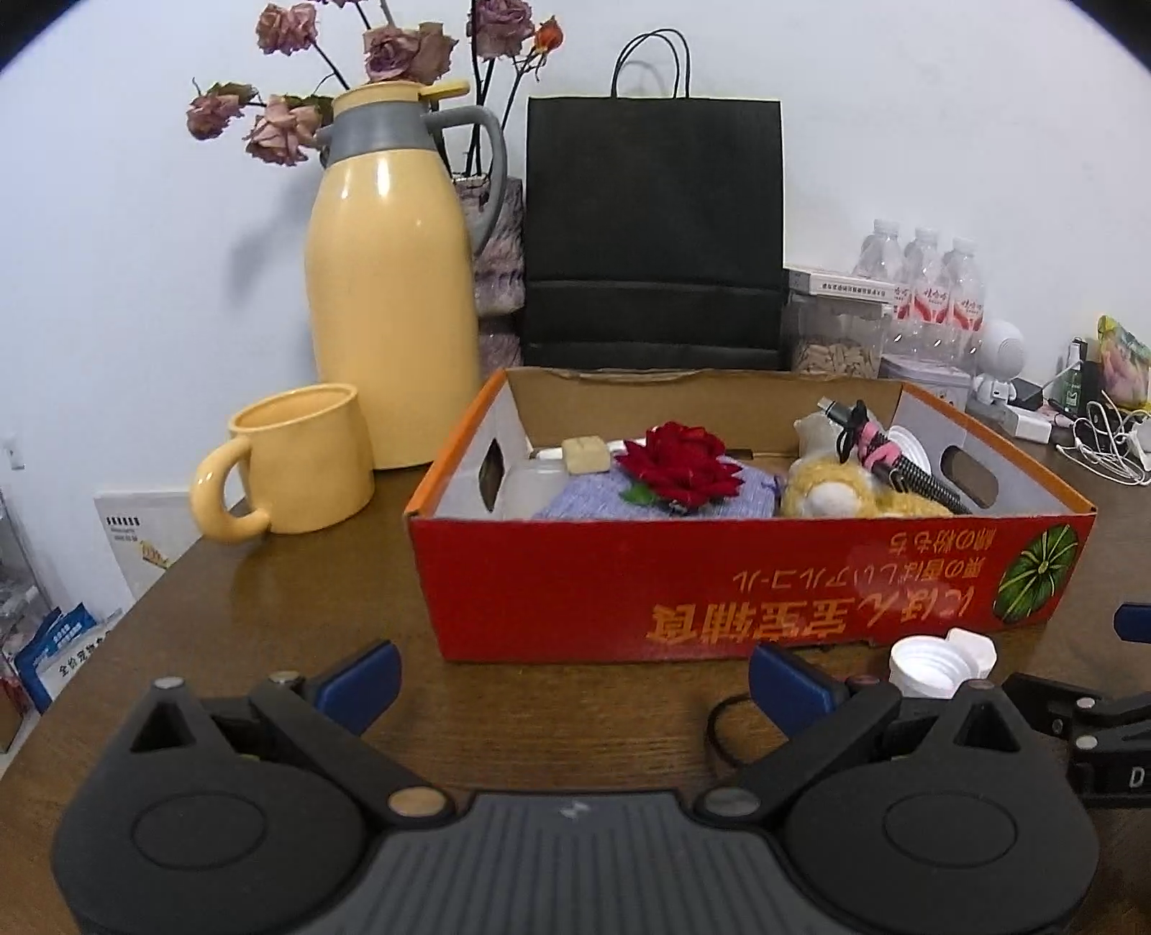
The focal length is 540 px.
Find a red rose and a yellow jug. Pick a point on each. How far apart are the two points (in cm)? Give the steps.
Red rose: pixel (681, 465), depth ≈ 24.9 cm
Yellow jug: pixel (393, 244), depth ≈ 33.2 cm
Offset in the image plane ≈ 25.0 cm
Depth offset = 33.2 − 24.9 = 8.3 cm
Total distance = √(offset in the image plane² + depth offset²) = √(25.0² + 8.3²) = 26.3 cm
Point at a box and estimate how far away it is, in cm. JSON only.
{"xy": [513, 589], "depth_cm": 19.5}
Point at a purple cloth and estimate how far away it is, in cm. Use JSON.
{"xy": [589, 495], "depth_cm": 24.5}
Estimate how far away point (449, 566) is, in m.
0.191
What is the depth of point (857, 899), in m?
0.039
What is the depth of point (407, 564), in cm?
29.1
